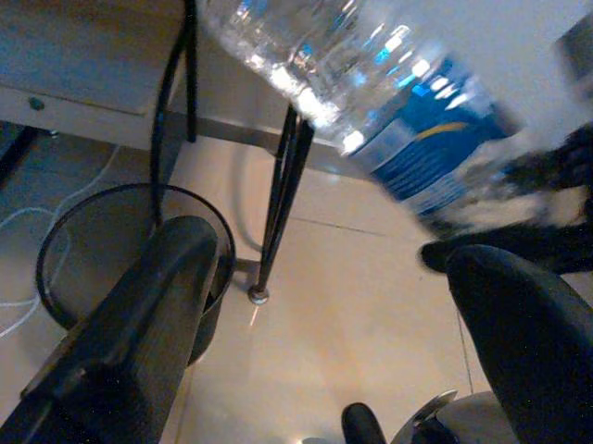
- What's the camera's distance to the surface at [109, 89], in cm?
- Around 52.2 cm.
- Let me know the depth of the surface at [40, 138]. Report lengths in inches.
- The surface at [40, 138] sits about 33.6 in away.
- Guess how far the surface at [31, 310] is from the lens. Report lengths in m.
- I'd estimate 0.658 m.
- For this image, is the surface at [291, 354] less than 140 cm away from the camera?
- yes
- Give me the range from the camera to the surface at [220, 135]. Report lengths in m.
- I'd estimate 0.956 m.
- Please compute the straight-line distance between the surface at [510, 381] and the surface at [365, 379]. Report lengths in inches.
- Straight line: 27.8 in.
